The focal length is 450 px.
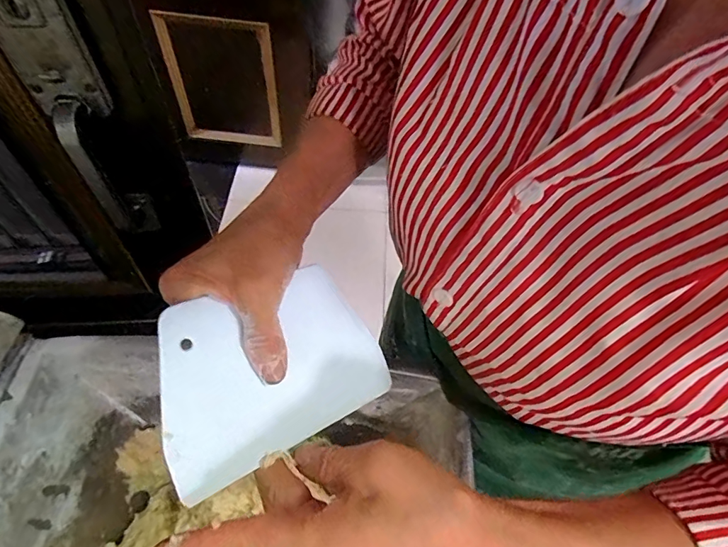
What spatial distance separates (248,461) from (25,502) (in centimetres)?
32.2

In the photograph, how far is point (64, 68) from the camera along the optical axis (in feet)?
1.20

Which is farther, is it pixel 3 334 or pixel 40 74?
pixel 3 334

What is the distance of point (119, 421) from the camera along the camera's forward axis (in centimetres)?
57.0

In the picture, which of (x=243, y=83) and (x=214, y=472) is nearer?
(x=214, y=472)

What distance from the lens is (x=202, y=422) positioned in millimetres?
243

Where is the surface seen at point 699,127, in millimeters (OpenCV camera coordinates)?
(114, -50, 153)

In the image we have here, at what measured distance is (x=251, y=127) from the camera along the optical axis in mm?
1766

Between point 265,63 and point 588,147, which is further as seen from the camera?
point 265,63

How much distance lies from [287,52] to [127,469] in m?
1.46

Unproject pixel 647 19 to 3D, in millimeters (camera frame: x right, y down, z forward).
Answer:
(98, -87, 154)

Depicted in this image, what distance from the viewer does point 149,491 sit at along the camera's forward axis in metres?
0.61

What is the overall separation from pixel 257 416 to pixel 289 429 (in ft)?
0.07

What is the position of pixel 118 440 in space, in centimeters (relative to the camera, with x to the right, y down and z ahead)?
(-31.3, 21.2, 57.0)

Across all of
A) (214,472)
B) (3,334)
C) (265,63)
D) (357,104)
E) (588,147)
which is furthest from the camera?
(265,63)

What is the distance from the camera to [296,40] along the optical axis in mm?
1608

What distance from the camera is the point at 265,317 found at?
25.4 cm

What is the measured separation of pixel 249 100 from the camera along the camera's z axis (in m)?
1.60

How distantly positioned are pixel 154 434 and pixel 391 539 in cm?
52.6

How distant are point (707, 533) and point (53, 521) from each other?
56.7cm

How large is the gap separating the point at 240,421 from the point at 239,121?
5.232 feet

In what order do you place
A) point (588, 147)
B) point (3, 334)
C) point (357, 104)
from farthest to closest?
point (3, 334) > point (357, 104) > point (588, 147)

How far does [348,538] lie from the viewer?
7.95 inches
